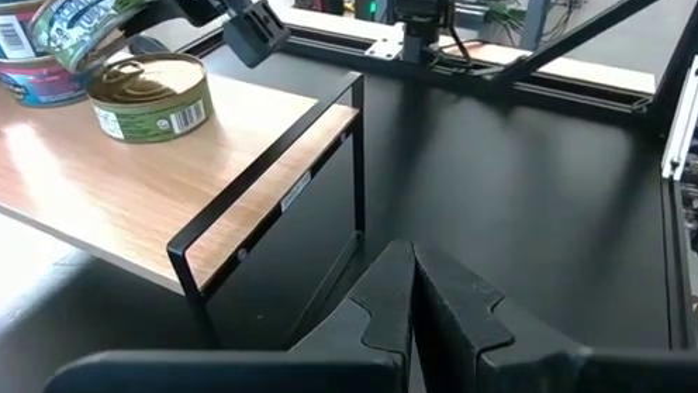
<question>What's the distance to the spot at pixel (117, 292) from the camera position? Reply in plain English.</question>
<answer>Close to 0.428 m.</answer>
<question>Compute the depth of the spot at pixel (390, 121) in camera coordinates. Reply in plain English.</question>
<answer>About 0.625 m.</answer>
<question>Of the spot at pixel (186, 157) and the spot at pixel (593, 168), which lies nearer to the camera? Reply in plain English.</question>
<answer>That's the spot at pixel (186, 157).</answer>
